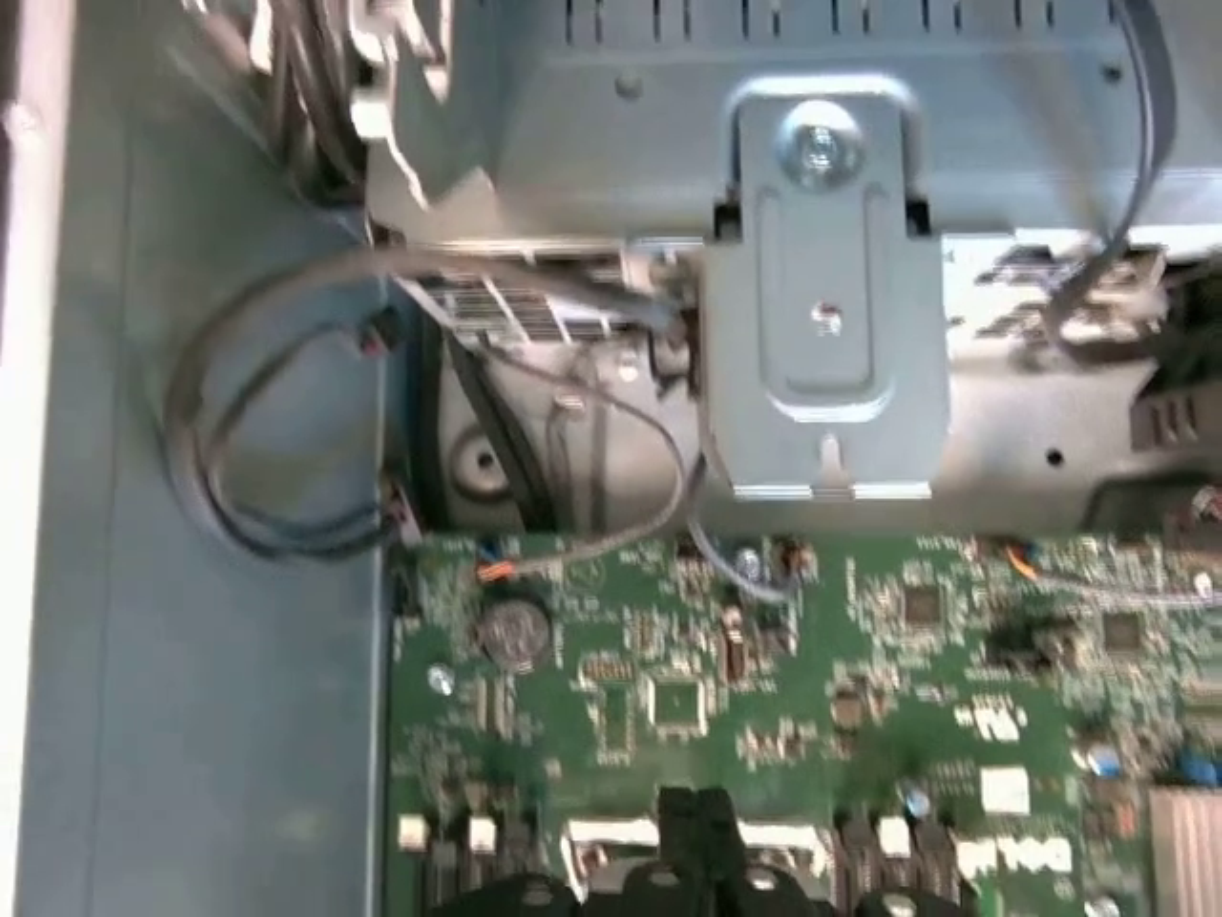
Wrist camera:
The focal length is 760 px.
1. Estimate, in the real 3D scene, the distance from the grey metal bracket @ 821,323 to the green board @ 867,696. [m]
0.126 m
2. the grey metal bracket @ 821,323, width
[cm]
4.7 cm
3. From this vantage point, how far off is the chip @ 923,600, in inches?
8.9 in
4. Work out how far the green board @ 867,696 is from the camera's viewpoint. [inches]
8.9 in
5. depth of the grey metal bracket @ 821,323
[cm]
15.2 cm
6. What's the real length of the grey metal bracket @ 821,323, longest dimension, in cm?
8.5 cm
